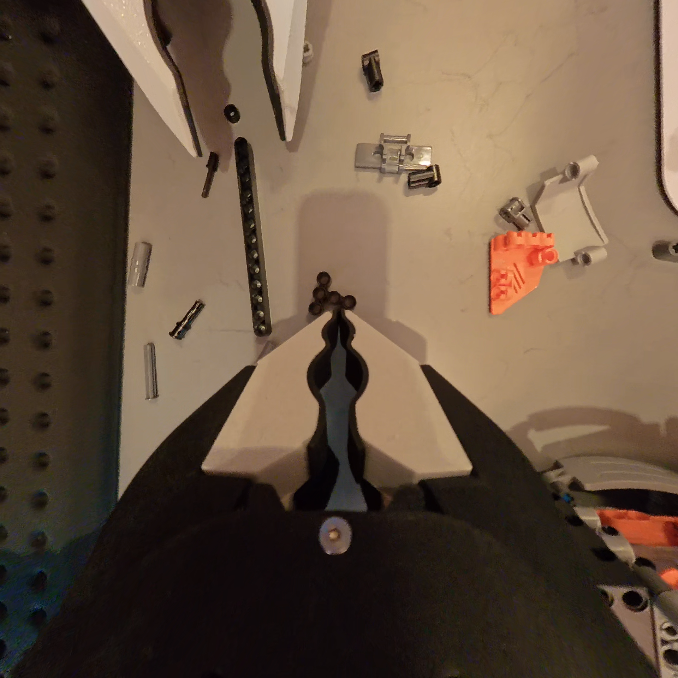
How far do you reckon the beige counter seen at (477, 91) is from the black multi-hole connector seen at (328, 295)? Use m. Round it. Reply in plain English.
The Euclidean distance from the beige counter seen at (477, 91) to the black multi-hole connector seen at (328, 295) measures 0.13 metres.
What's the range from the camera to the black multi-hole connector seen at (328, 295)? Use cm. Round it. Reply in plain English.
The range from the camera to the black multi-hole connector seen at (328, 295) is 15 centimetres.
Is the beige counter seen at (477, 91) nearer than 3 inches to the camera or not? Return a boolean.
false
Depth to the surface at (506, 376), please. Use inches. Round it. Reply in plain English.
Seen from the camera, the surface at (506, 376) lies at a depth of 6 inches.
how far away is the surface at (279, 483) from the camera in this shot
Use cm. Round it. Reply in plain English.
The estimated depth of the surface at (279, 483) from the camera is 7 centimetres.
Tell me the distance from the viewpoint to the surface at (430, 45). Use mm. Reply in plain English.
Measured from the camera, the surface at (430, 45) is 145 millimetres away.
